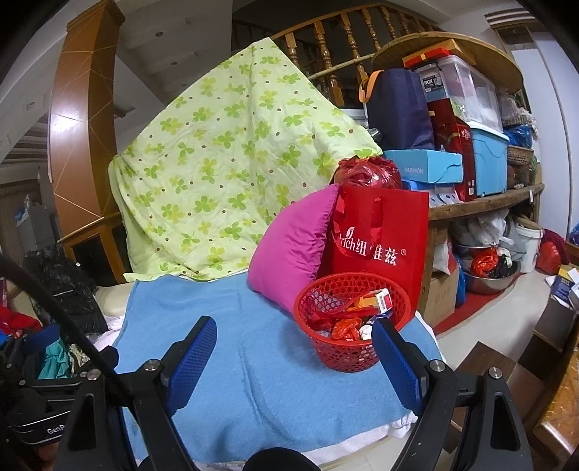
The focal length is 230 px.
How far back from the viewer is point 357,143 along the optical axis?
0.781 meters

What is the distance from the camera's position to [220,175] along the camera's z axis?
119.9cm

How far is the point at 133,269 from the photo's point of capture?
3.720 ft

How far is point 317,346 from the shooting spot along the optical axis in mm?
408

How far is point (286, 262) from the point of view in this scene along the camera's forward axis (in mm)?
624

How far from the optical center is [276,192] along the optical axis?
1.052 meters

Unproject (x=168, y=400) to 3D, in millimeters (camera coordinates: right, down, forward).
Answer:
(-49, 65, 63)

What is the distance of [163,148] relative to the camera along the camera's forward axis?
1.111m

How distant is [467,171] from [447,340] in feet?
2.498

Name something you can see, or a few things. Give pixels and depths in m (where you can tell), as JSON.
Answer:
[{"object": "red mesh basket", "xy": [353, 325]}, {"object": "magenta pillow", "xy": [292, 241], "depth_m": 0.636}, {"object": "small red-and-white box", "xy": [382, 300], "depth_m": 0.441}, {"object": "red shopping bag", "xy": [381, 239], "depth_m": 0.496}, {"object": "green clover quilt", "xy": [222, 169], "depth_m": 1.196}, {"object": "blue blanket", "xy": [259, 368], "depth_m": 0.448}]

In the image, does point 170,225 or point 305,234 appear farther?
point 170,225

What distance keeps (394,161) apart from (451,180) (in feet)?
0.719

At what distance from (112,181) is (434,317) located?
1.919m

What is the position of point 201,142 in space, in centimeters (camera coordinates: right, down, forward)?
(-49.7, -53.8, 115.0)

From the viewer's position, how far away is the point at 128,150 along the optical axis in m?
1.067

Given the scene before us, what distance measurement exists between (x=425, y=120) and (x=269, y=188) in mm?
760

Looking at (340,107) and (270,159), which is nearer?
(270,159)
